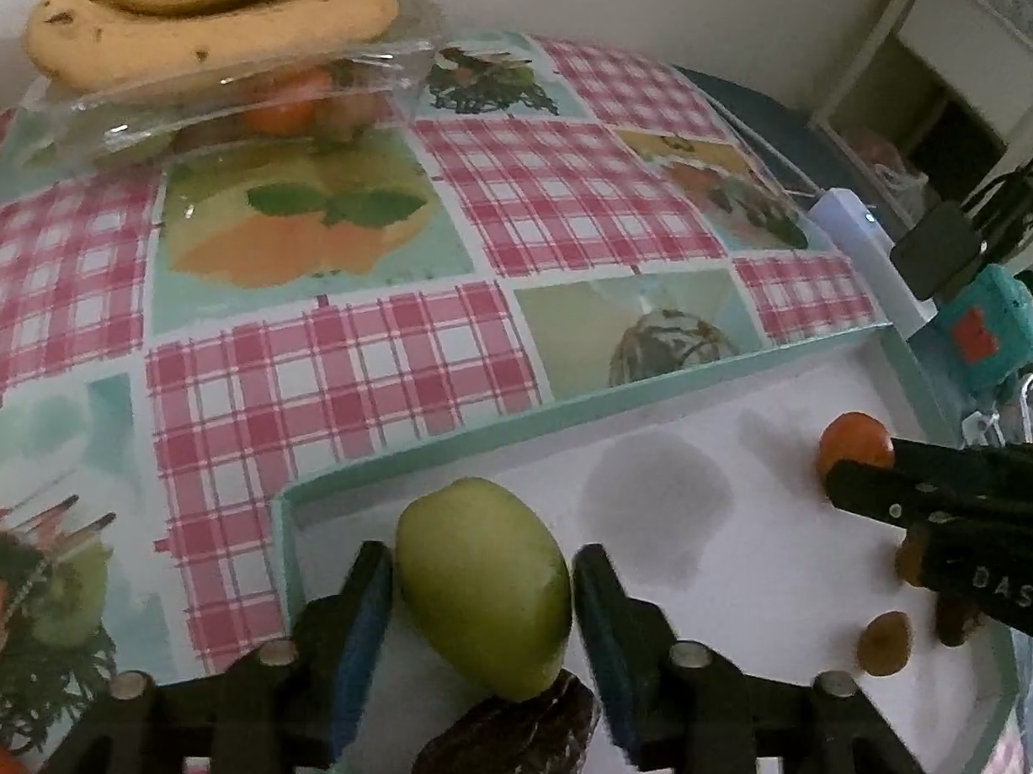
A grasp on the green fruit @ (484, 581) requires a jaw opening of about 35 mm.
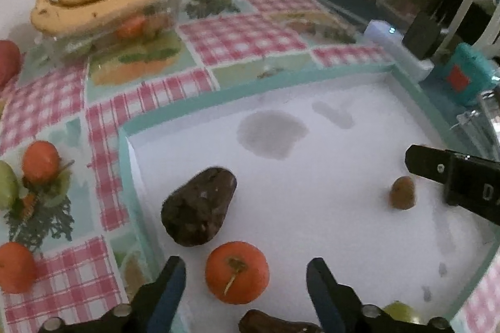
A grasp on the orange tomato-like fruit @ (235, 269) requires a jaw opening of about 34 mm.
